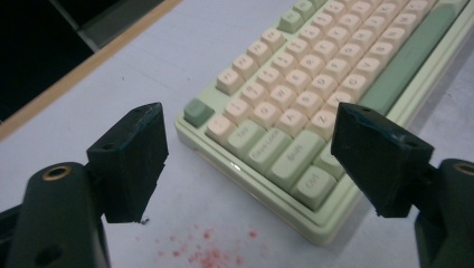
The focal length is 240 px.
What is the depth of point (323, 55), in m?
0.19
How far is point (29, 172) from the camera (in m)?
0.26
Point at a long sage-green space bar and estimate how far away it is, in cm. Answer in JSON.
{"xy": [410, 59], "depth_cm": 16.5}
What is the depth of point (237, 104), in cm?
18.0
